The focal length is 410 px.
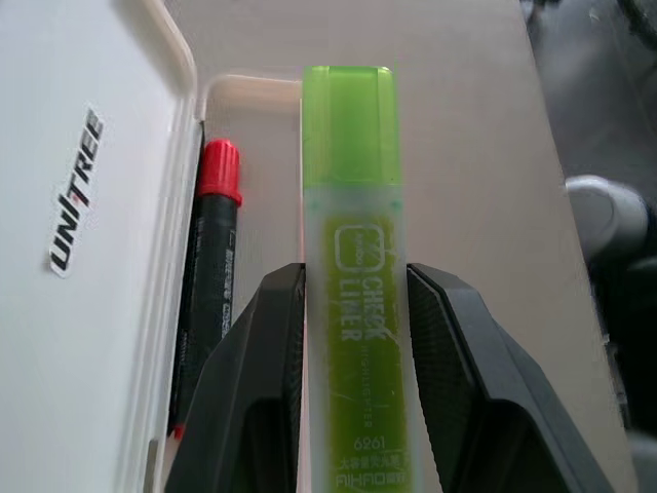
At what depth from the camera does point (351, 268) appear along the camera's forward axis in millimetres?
89

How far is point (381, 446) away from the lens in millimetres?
85

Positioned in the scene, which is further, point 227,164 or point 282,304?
point 227,164

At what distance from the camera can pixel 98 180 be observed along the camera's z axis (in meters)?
0.14

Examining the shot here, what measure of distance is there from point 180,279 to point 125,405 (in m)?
0.05

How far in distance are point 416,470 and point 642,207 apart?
0.41 meters

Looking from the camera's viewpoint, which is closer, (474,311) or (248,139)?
(474,311)

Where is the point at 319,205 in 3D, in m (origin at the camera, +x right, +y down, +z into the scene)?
(-0.002, -0.010, 0.094)

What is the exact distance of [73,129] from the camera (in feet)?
0.42

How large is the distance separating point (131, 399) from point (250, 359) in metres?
0.11

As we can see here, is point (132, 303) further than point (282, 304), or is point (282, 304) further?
point (132, 303)

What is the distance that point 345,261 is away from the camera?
0.294ft

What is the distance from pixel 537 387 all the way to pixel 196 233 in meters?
0.15

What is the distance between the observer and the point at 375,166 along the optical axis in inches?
3.69

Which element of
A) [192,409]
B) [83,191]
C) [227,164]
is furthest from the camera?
[227,164]

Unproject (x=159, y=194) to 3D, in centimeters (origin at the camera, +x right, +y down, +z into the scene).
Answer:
(-7.4, -2.3, 17.7)

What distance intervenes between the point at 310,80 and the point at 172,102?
5.00 inches

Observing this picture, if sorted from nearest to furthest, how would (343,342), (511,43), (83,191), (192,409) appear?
1. (192,409)
2. (343,342)
3. (83,191)
4. (511,43)

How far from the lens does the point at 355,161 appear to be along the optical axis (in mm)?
94

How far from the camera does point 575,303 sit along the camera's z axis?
188 millimetres

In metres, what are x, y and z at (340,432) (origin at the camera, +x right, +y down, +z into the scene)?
(0.003, 0.040, 0.086)

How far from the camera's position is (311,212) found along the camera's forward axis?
0.310 ft

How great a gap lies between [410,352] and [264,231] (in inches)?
4.17
